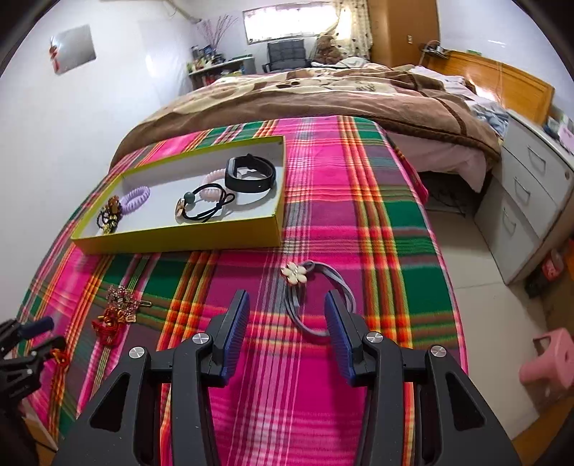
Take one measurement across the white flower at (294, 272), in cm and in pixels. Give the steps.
True span ≈ 1.6 cm
Opposite edges: (288, 263), (302, 283)
Apparent span = √((302 - 288)² + (283 - 263)²) = 24 px
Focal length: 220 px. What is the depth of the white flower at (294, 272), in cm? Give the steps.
Distance = focal length × true span / apparent span = 220 × 1.6 / 24 = 14.7 cm
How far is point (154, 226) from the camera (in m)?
0.216
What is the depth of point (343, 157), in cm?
25.7
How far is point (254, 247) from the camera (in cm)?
17.8
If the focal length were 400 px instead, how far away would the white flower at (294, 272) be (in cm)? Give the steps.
Distance = focal length × true span / apparent span = 400 × 1.6 / 24 = 26.7 cm
